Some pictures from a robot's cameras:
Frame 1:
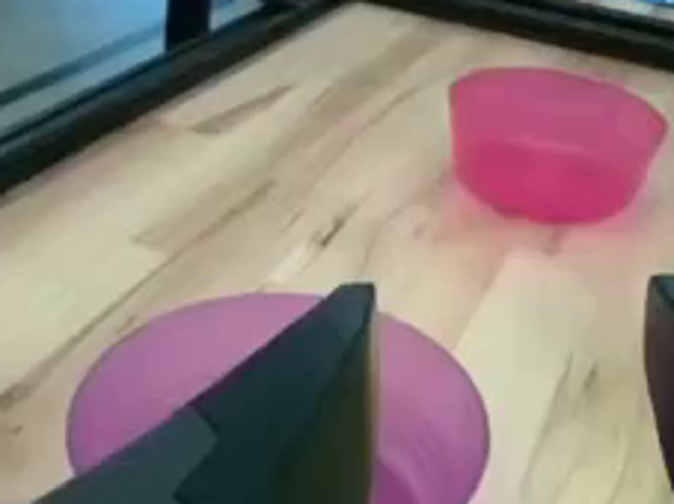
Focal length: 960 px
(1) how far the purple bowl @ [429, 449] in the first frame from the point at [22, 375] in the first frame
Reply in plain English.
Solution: Straight-line distance, the purple bowl @ [429, 449] in the first frame to the point at [22, 375] in the first frame: 15.0 centimetres.
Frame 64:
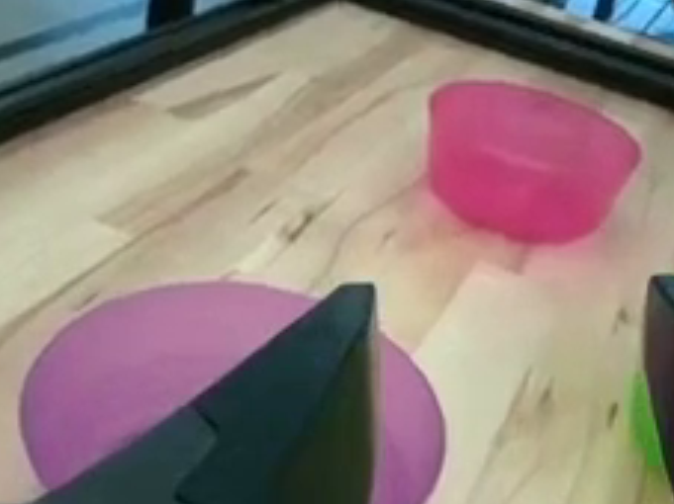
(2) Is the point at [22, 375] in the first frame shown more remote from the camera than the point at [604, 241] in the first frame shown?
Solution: No.
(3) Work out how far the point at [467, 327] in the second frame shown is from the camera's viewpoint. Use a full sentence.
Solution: Seen from the camera, the point at [467, 327] in the second frame shown lies at a depth of 41.7 centimetres.
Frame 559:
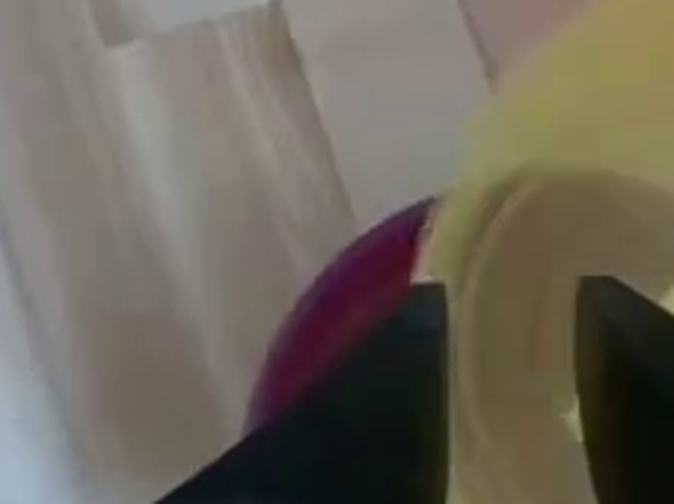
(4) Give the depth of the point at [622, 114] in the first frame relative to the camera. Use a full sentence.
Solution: The picture puts the point at [622, 114] in the first frame at a depth of 51.3 centimetres.
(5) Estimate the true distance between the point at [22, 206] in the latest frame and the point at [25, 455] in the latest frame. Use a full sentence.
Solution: The distance of the point at [22, 206] in the latest frame from the point at [25, 455] in the latest frame is about 5.5 centimetres.
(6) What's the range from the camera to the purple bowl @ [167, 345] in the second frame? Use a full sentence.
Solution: Along the camera's viewing axis, the purple bowl @ [167, 345] in the second frame is 32.1 centimetres out.
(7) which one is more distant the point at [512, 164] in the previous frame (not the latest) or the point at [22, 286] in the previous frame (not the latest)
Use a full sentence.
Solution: As for the point at [512, 164] in the previous frame (not the latest) and the point at [22, 286] in the previous frame (not the latest), the farther away is the point at [512, 164] in the previous frame (not the latest).
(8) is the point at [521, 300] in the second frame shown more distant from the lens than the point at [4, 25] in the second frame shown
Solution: No.
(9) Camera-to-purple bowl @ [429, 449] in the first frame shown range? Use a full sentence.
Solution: Along the camera's viewing axis, the purple bowl @ [429, 449] in the first frame shown is 31.3 centimetres out.
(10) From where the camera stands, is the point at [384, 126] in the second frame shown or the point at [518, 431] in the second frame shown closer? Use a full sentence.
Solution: Of the point at [384, 126] in the second frame shown and the point at [518, 431] in the second frame shown, the lower depth value goes to the point at [518, 431] in the second frame shown.
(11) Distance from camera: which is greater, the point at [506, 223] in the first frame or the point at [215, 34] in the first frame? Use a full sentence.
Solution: When the point at [506, 223] in the first frame and the point at [215, 34] in the first frame are compared by camera distance, the farther is the point at [215, 34] in the first frame.
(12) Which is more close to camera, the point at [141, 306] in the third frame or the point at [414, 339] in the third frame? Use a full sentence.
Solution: Comparing the point at [141, 306] in the third frame with the point at [414, 339] in the third frame, the nearer to the camera is the point at [414, 339] in the third frame.
